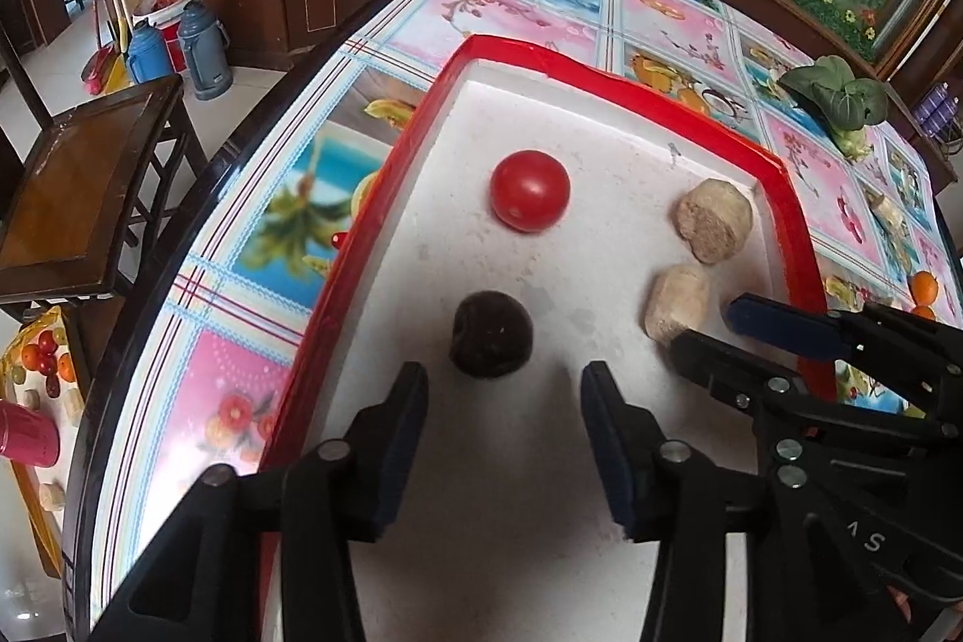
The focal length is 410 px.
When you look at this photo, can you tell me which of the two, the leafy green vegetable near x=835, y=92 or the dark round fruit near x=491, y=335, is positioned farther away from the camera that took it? The leafy green vegetable is further.
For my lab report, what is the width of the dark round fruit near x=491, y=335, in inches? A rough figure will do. It's about 1 in across.
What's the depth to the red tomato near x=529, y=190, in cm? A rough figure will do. Its depth is about 14 cm.
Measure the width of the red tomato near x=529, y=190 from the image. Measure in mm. roughly 31 mm
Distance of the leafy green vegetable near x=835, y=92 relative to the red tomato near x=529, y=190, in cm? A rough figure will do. Around 39 cm, point to point.
